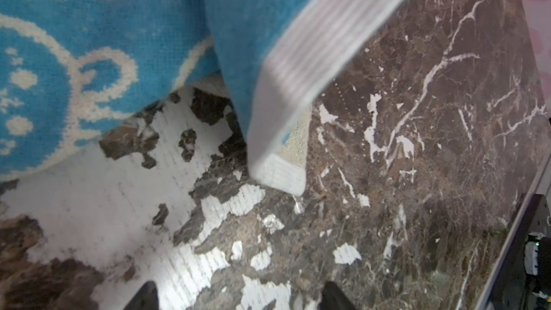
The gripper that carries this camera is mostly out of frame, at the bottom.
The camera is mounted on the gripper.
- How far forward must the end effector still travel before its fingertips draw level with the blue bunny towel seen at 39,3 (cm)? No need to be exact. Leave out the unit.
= 4
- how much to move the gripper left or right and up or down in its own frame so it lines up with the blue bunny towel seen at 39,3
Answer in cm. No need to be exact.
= 6 left; 8 up
